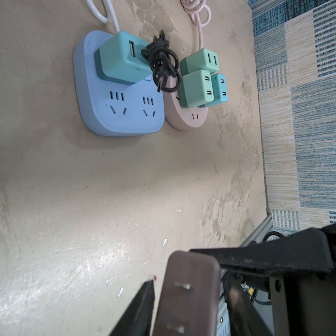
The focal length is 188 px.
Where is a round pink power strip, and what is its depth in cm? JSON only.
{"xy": [189, 119], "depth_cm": 29.7}
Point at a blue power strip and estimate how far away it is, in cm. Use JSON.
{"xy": [120, 116], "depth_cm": 20.0}
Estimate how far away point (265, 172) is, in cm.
73.9
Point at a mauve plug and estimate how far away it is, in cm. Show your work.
Position in the image: (189, 290)
Edge pixels: (161, 292), (218, 299)
Size in the image = √((218 − 161)² + (299 − 292)²) = 57 px
Actual size ≈ 2.7 cm
Distance = focal length × actual size / size in the image = 188 × 2.7 / 57 = 8.9 cm
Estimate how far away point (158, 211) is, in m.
0.275
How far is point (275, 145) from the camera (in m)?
0.709
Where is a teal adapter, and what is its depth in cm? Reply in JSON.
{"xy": [120, 58], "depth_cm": 15.8}
